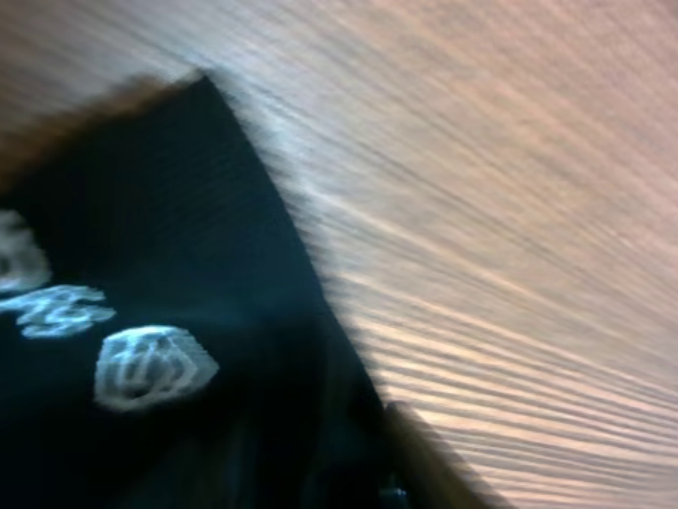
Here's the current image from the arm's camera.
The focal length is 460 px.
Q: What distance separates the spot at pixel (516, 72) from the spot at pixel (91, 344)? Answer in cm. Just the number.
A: 12.0
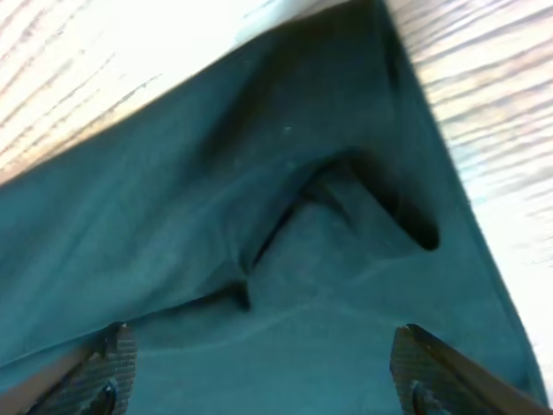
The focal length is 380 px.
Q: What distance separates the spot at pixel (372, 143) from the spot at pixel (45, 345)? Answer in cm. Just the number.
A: 26.4
